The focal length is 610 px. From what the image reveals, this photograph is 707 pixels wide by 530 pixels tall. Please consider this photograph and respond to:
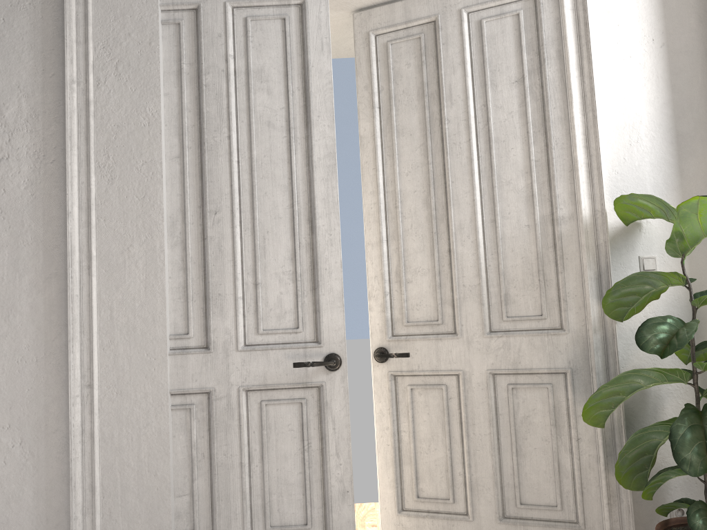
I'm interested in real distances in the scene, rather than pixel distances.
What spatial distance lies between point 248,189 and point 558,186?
142 cm

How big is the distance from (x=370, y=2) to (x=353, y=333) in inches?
1632

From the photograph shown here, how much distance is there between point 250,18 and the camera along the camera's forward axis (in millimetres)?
2859

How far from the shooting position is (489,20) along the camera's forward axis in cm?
299

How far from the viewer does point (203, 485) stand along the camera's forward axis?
268 cm

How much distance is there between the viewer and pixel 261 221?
9.15 feet

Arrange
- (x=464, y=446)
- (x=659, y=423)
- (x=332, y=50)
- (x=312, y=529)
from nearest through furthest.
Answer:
(x=659, y=423) < (x=312, y=529) < (x=464, y=446) < (x=332, y=50)

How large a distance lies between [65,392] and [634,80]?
291 centimetres

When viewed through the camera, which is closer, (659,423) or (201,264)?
(659,423)

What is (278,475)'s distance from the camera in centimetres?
269

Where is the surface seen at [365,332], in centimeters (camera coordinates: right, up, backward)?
(87, -453, -4420)

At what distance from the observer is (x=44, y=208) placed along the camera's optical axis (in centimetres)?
275

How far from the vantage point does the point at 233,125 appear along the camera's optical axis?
9.21 feet

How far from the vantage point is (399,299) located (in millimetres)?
3092

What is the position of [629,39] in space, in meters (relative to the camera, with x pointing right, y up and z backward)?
(1.27, 1.06, -2.83)

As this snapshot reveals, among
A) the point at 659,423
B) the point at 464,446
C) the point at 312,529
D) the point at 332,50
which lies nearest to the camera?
the point at 659,423

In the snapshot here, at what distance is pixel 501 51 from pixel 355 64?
76 cm

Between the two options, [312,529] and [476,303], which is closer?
[312,529]

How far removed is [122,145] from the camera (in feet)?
9.10

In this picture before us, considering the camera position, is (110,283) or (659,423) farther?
(110,283)

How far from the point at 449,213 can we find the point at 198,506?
1.78 m

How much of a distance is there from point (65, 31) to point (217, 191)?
3.26 ft

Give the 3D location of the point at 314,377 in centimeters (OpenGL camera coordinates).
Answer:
(-17, -47, -271)
